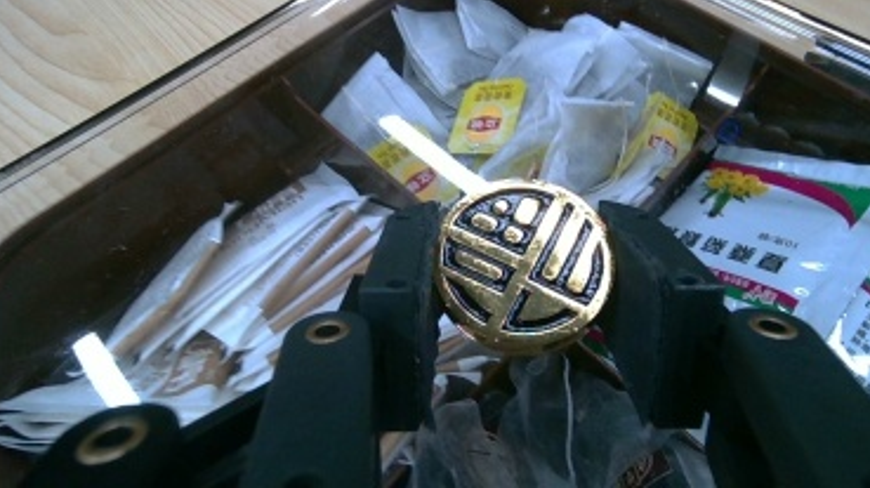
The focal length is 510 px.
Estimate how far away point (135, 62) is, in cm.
27.3
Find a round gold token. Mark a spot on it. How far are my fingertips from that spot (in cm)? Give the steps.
Where the fingertips would meet: pixel (513, 234), depth ≈ 11.2 cm
Round gold token: pixel (524, 258), depth ≈ 8.9 cm
Ahead = object depth - fingertip depth = 8.9 - 11.2 = -2.3 cm
Right of the fingertips ≈ 0.0 cm
Down from the fingertips ≈ 0.3 cm
Straight-line distance = √(ahead² + right² + down²) = √((-2.3)² + 0.0² + 0.3²) = 2.3 cm
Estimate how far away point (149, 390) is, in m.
0.146
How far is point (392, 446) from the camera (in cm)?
12.9
